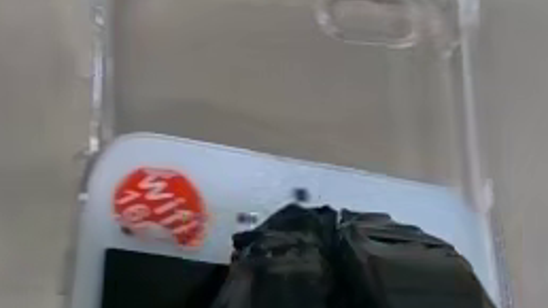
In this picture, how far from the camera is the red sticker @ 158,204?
About 3.9 inches from the camera.
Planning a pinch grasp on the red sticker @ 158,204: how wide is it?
roughly 0.4 inches
